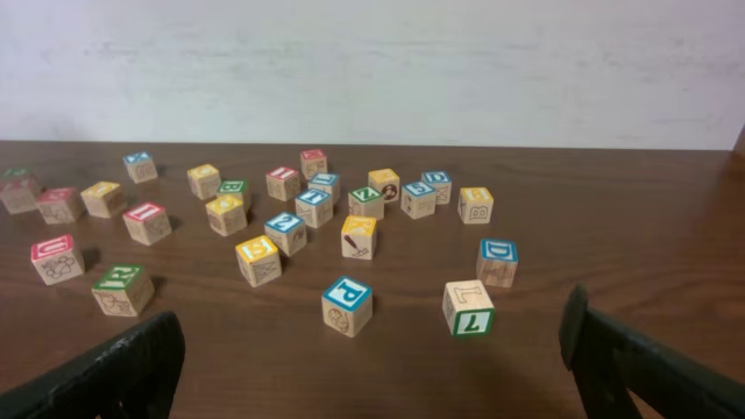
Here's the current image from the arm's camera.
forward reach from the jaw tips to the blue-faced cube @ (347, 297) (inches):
6.4
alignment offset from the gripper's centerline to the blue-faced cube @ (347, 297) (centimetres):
left: 1.7 and down: 11.0
